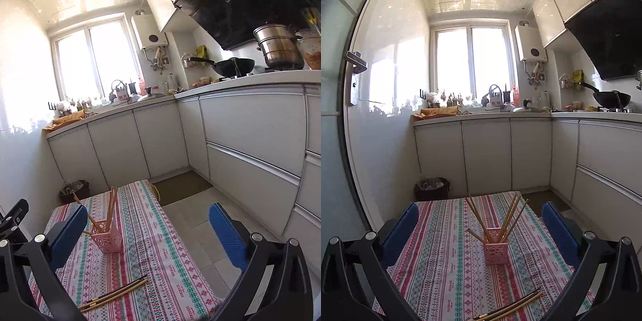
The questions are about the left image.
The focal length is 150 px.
Input: The brown floor mat at pixel <181, 188> from point <192, 40>, distance? Use a full sentence.
Output: The direct distance between the brown floor mat at pixel <181, 188> and point <192, 40> works out to 1.63 m.
Input: Estimate the distance between the camera and the brown floor mat at pixel <181, 188>. Use a full sentence.
Output: The brown floor mat at pixel <181, 188> lies at roughly 1.29 m from the camera.
Input: I'm wondering how far the holder at pixel <108, 237> is from point <130, 136>. Use a full sentence.
Output: The distance of point <130, 136> from the holder at pixel <108, 237> is about 0.96 m.
Input: Which of point <48, 229> or the holder at pixel <108, 237> is the shorter distance from the camera? Use a full sentence.
Output: Of the two, point <48, 229> and the holder at pixel <108, 237>, the one nearest the camera is the holder at pixel <108, 237>.
Input: How far is point <192, 40> from where the picture was taken? Tell me briefly.
Output: Point <192, 40> is at a depth of 1.33 m.
Input: Work out how far point <130, 136> is from the camera's viewpoint. Tell me briefly.
Output: Point <130, 136> sits 1.25 m from the camera.
Input: How far away does point <153, 124> sit from the point where this was shot? Tell me briefly.
Output: Point <153, 124> appears at a camera distance of 1.28 m.
